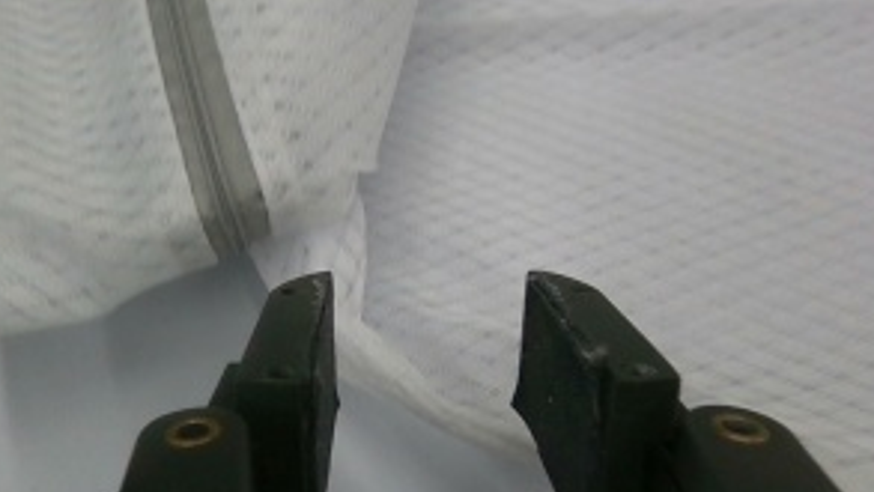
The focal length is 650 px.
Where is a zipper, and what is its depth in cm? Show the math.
Position in the image: (201, 141)
Opposite edges: (170, 106), (228, 90)
Apparent span = sqrt((228 - 170)^2 + (106 - 90)^2) = 60 px
Real span: about 1.1 cm
Depth = focal length * real span / apparent span = 650 * 1.1 / 60 = 11.9 cm
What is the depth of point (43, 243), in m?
0.124
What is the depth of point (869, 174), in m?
0.168
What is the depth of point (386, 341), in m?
0.154
